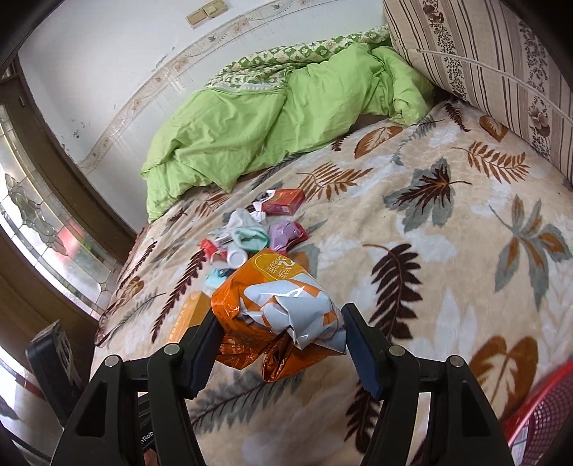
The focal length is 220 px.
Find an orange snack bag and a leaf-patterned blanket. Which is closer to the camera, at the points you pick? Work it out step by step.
Orange snack bag: at (271, 309), depth ≈ 9.2 cm
Leaf-patterned blanket: at (440, 225), depth ≈ 22.5 cm
Comparison: 9.2 < 22.5
Answer: orange snack bag
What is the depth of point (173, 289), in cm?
41.4
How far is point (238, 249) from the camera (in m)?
0.32
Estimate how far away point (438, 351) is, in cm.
14.3
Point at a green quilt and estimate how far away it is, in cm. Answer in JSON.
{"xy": [277, 102], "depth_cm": 53.2}
